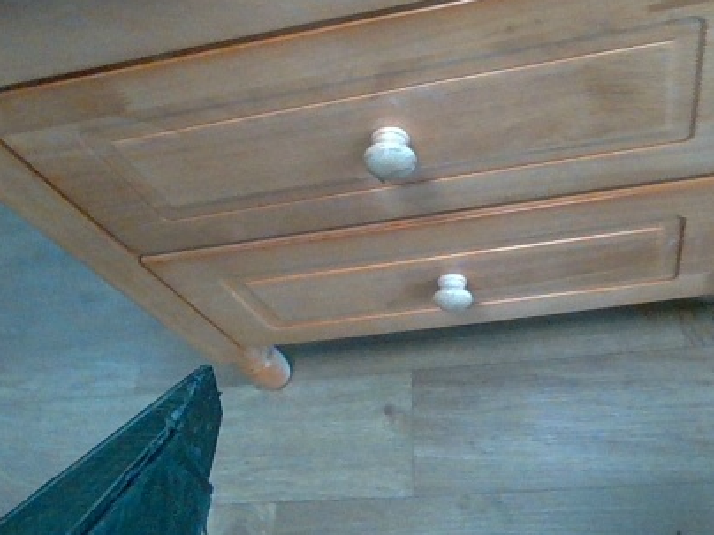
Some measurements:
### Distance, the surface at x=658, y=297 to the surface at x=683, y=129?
Close to 18.8 cm.

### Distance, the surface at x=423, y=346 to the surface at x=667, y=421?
Close to 21.2 cm.

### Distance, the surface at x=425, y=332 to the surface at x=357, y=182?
Close to 29.4 cm.

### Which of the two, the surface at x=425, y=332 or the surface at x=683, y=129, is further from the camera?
The more distant is the surface at x=425, y=332.

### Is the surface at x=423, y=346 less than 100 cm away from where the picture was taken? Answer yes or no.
yes

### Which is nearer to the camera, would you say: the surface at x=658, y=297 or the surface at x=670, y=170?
I'd say the surface at x=670, y=170.

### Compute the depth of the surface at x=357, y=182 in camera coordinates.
Its depth is about 36.6 cm.

